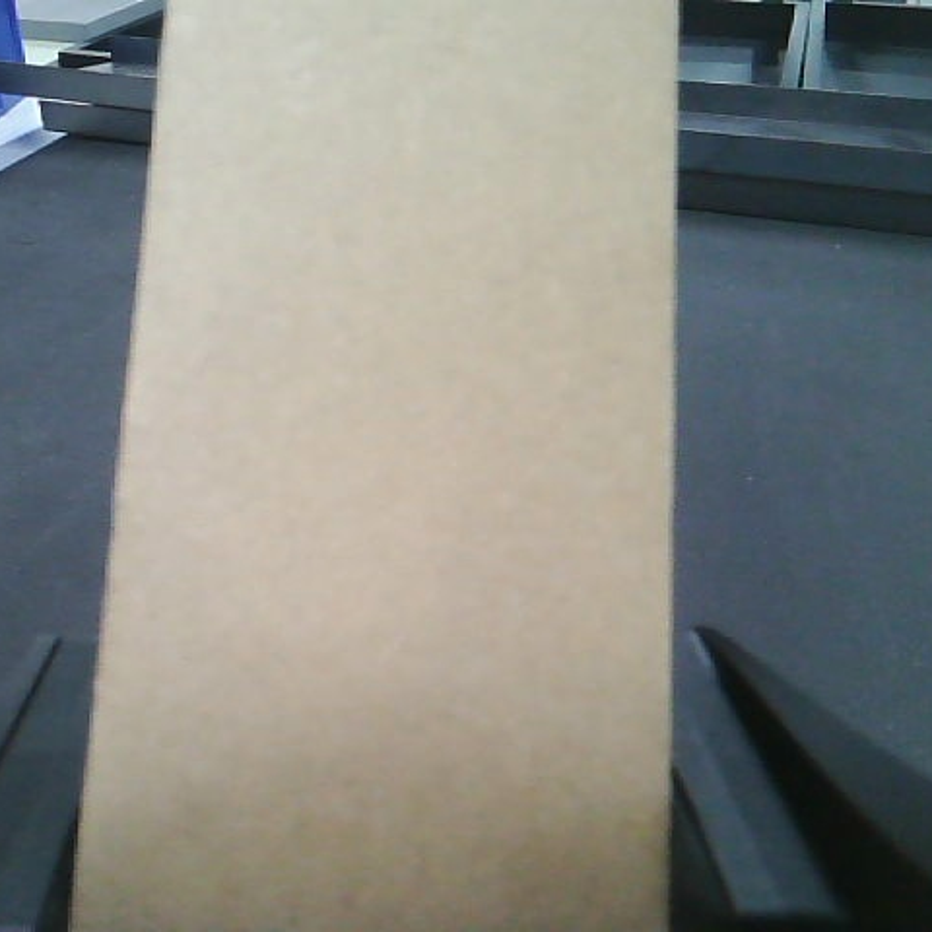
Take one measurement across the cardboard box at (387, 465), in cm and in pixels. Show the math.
Actual size ≈ 5.1 cm
Opposite edges: (119, 462), (672, 469)
Size in the image = √((672 - 119)² + (469 - 462)²) = 553 px
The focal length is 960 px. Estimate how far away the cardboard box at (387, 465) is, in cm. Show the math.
Distance from the camera = focal length · actual size / size in the image = 960 · 5.1 / 553 = 8.9 cm
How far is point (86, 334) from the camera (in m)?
0.820
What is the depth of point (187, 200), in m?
0.093
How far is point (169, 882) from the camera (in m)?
0.083
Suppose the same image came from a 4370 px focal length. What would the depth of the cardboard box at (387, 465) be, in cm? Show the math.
Distance from the camera = focal length · actual size / size in the image = 4370 · 5.1 / 553 = 40.3 cm
